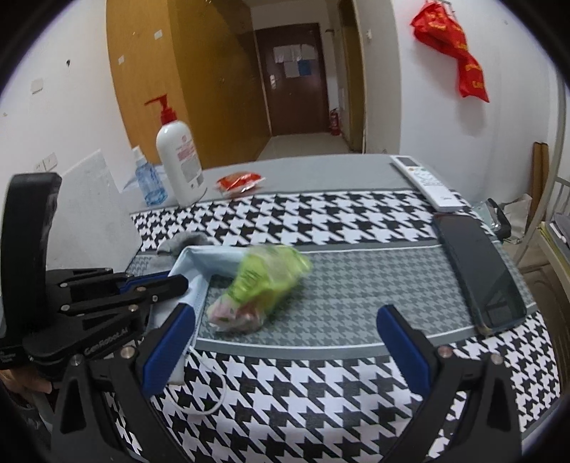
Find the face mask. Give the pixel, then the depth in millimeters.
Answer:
(210, 260), 193 millimeters

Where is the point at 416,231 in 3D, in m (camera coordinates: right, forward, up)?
(0.158, 0.229, 0.013)

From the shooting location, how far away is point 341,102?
2.705 metres

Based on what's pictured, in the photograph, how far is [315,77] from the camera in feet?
9.054

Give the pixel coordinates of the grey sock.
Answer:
(178, 246)

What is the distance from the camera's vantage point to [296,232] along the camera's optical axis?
256 mm

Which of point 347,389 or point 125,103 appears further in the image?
point 125,103

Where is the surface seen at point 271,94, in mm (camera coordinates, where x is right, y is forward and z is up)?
(-235, 3036, 2459)

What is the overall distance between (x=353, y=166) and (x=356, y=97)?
2.375m

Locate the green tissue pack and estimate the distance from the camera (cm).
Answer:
(265,283), 14.7 cm

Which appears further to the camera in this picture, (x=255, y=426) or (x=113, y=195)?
(x=113, y=195)

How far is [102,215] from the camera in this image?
0.196 meters

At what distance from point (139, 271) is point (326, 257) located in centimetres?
23.7

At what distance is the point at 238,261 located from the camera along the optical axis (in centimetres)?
18.3

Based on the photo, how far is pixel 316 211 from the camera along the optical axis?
28.4cm

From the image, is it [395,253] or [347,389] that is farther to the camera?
[395,253]

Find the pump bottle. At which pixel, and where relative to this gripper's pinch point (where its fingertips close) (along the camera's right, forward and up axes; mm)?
(180, 160), offset (-169, 175, 167)

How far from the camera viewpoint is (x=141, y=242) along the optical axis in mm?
282

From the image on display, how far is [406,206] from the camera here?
10.62 inches

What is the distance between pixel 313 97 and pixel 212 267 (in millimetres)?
3743

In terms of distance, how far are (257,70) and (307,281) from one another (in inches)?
146.73
